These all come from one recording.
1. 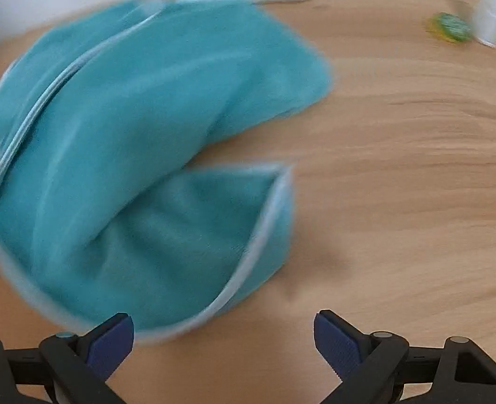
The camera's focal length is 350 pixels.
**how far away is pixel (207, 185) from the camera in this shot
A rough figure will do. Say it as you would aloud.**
Twenty-two centimetres

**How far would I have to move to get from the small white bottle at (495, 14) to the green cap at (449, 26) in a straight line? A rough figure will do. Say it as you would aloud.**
Six centimetres

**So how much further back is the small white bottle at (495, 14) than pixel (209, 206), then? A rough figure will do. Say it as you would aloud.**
Four centimetres

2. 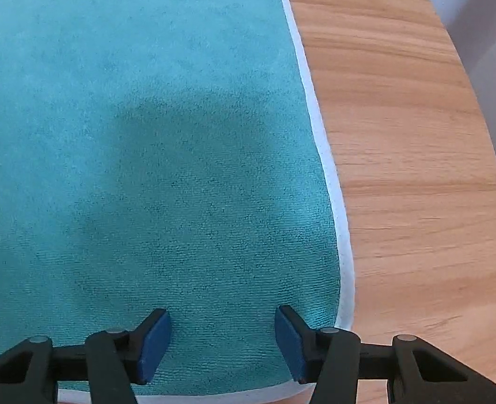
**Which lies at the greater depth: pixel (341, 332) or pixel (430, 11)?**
Pixel (430, 11)

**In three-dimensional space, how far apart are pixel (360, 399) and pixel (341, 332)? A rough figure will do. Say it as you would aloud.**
Seven centimetres

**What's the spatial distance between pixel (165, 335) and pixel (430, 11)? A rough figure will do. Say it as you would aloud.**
Twenty-nine centimetres

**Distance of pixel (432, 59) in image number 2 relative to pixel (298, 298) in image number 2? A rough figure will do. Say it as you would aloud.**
Nineteen centimetres

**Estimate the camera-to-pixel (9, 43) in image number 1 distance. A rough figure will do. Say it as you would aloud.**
Thirty-one centimetres

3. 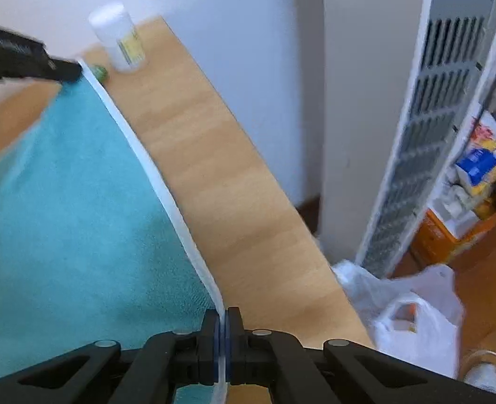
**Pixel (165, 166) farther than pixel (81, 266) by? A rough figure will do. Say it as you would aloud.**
Six centimetres

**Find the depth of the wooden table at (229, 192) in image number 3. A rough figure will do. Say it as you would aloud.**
Twenty-four centimetres

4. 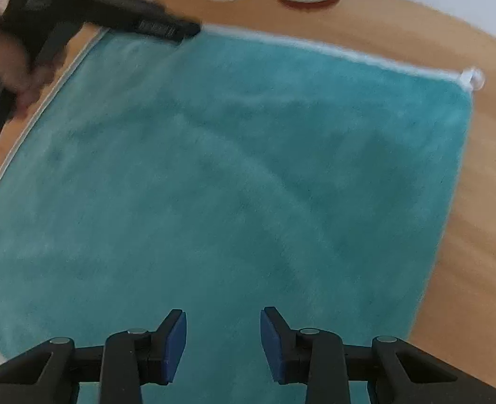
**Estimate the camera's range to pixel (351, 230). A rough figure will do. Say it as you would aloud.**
Twenty centimetres

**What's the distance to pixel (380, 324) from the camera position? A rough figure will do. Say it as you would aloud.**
Seventeen centimetres

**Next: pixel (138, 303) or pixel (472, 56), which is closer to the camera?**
Pixel (138, 303)

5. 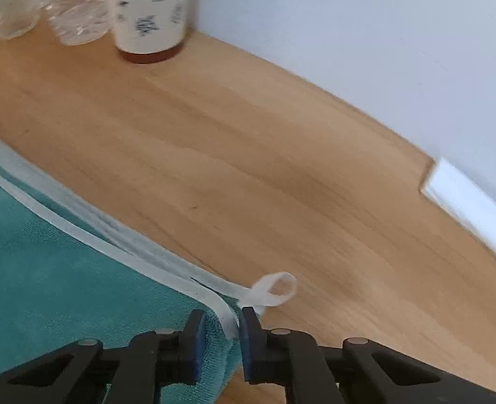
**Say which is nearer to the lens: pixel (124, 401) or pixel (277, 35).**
Pixel (124, 401)

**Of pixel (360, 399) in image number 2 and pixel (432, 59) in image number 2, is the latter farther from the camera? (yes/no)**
Yes

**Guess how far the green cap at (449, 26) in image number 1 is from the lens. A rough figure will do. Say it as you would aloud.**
Twenty-nine centimetres

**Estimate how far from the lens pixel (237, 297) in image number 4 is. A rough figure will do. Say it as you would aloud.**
Nineteen centimetres

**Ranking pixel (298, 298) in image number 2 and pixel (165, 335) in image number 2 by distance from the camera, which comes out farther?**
Pixel (298, 298) in image number 2

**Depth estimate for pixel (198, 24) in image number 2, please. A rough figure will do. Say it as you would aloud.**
Twenty centimetres

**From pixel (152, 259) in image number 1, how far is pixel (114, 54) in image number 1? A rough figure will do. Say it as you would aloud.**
Fifteen centimetres

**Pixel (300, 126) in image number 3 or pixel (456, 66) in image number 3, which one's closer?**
Pixel (456, 66) in image number 3

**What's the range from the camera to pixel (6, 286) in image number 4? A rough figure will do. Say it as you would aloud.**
Twenty-three centimetres

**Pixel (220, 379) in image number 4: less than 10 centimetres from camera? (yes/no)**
No

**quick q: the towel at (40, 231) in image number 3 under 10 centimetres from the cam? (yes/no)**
No

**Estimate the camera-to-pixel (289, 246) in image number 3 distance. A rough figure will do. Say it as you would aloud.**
Twenty-one centimetres

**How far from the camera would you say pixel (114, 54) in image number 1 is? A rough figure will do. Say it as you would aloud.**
Twenty-two centimetres

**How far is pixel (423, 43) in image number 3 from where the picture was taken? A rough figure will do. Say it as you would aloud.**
Twenty-eight centimetres

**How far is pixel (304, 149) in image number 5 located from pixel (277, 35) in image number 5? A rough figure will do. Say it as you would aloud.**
Ten centimetres

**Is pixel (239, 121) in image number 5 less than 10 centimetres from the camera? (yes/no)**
No

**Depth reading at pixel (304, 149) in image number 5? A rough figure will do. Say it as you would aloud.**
Twenty-four centimetres

